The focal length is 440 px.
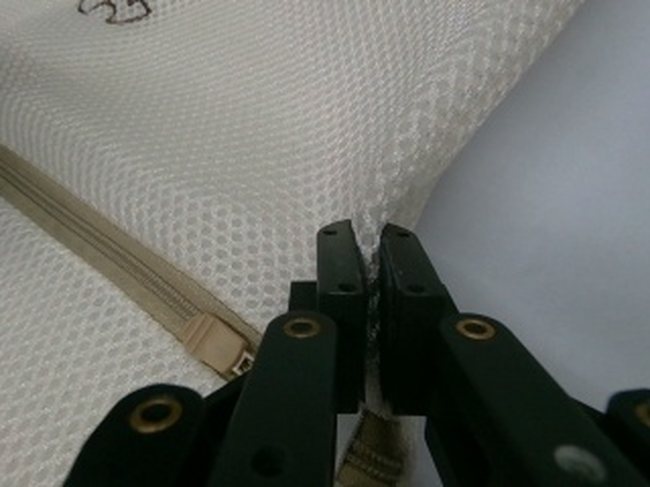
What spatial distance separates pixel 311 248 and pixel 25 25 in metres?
0.196

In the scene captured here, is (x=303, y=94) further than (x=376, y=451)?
Yes

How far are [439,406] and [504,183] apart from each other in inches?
3.09

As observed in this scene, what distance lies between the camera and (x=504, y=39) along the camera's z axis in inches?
4.48

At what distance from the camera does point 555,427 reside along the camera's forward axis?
5.0 cm

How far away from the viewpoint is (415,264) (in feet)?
0.275

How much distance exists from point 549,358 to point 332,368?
0.069 meters

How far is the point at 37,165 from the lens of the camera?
0.530 ft

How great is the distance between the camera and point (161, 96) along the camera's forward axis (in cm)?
17.5

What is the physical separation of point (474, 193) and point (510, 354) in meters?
0.073

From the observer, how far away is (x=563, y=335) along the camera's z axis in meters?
0.107

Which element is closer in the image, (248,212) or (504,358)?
(504,358)

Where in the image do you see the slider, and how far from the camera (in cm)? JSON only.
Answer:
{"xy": [220, 343], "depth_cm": 10.0}

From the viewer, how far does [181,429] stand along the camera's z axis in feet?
0.175

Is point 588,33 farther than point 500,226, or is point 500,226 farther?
point 588,33

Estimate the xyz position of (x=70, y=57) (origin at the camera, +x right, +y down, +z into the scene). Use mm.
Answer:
(-112, -82, 192)

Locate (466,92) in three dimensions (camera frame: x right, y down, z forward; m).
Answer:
(0.035, -0.037, 0.109)

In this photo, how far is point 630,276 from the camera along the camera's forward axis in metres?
0.111
